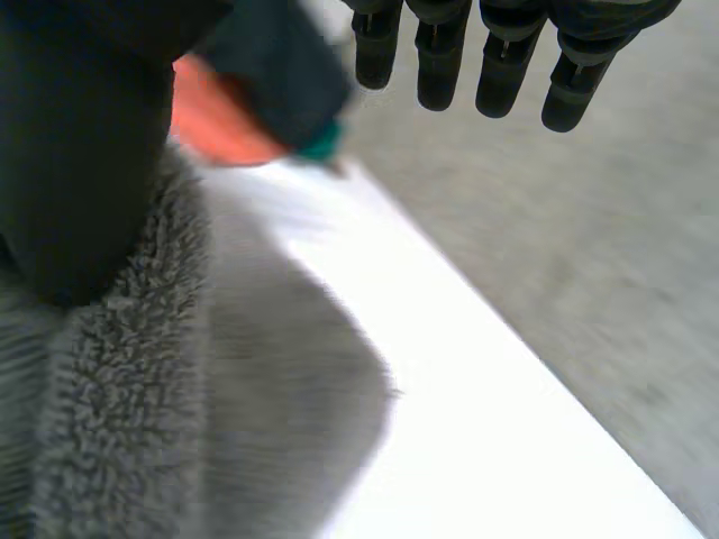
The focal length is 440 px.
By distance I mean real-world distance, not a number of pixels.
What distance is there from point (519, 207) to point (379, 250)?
251 mm

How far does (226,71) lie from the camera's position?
462 millimetres

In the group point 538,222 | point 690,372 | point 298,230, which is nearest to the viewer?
point 298,230

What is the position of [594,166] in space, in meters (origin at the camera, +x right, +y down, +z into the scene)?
(0.322, -0.133, 0.591)

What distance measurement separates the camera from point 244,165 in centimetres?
47.1

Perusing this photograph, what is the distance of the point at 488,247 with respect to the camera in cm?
67.3

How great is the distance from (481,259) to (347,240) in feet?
0.897

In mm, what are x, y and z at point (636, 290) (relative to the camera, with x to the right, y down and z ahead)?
(355, 31, 555)

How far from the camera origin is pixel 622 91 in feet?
1.891

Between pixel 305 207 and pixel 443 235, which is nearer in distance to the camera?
pixel 305 207

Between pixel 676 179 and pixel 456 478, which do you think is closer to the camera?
pixel 456 478

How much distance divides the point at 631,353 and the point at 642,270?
106 mm

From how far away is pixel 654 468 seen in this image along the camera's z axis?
53.2 cm

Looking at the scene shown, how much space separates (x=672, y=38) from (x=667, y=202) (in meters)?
0.206

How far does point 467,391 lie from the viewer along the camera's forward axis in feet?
1.286

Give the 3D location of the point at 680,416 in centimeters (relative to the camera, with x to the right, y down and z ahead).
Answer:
(38.6, 17.9, 52.0)

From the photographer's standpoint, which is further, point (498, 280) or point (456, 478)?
point (498, 280)

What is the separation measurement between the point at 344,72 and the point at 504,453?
0.449 metres

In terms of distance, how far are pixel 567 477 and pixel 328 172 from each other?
0.477 metres

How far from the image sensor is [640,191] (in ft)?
1.832

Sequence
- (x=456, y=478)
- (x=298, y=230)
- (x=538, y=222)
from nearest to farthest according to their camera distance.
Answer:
(x=456, y=478), (x=298, y=230), (x=538, y=222)

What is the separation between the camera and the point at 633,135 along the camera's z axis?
22.33 inches

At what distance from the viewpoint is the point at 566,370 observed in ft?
1.957
